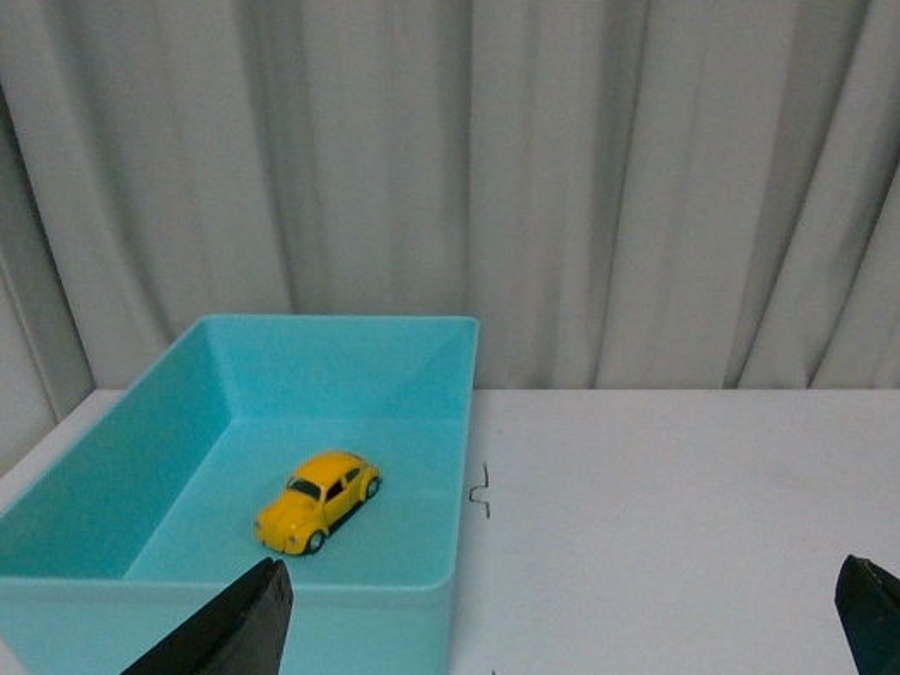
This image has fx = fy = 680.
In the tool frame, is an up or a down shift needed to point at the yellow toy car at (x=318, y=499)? down
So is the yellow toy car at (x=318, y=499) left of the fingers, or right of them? left
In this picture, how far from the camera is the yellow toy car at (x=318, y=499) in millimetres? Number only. 454
